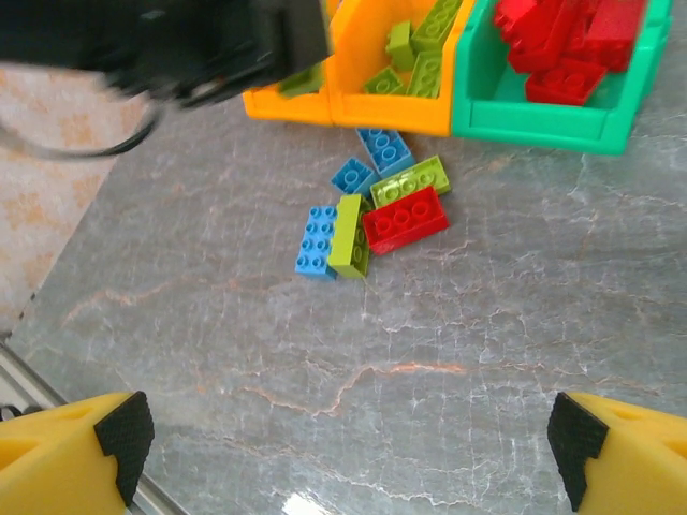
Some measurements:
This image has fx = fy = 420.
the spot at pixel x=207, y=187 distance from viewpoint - 19in
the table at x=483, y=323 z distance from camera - 12in
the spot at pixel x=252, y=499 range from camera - 13in
